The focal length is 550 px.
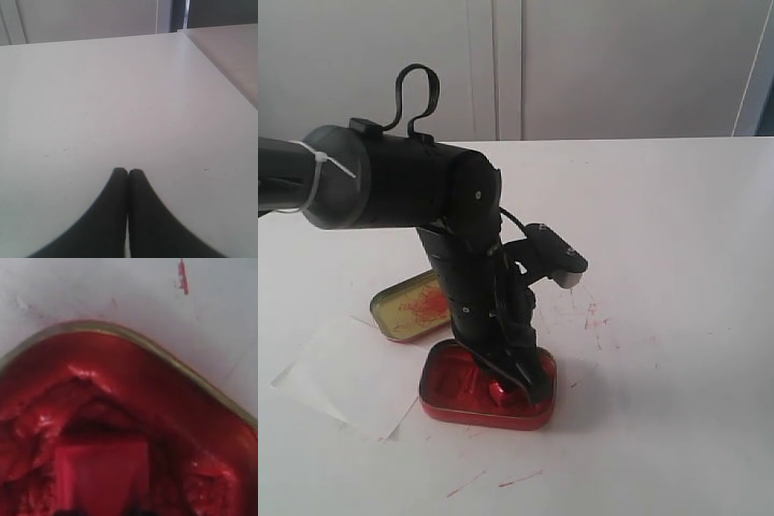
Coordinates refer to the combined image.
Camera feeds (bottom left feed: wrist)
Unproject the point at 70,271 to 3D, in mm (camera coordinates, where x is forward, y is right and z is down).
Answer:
(129, -14, -27)

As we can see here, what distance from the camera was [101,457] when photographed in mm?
111

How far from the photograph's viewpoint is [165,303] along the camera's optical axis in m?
0.134

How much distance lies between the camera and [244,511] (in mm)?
137

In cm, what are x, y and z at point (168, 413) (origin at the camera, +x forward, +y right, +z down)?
(12.8, 0.9, 0.6)

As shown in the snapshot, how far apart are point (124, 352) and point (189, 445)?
0.088 feet

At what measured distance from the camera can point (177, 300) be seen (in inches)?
5.27

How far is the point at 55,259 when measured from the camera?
0.128 metres

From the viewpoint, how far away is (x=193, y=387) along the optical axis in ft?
0.428

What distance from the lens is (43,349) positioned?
0.124 meters

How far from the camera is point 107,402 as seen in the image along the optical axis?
127mm

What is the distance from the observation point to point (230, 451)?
133 millimetres

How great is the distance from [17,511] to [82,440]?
0.027 m

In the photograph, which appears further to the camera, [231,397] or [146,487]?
[231,397]

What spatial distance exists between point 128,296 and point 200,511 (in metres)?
0.054

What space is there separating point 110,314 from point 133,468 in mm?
40

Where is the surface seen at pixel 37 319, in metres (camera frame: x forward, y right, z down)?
(0.129, -0.022, -0.016)

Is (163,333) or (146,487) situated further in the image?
(163,333)

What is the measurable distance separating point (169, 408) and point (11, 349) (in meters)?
0.040
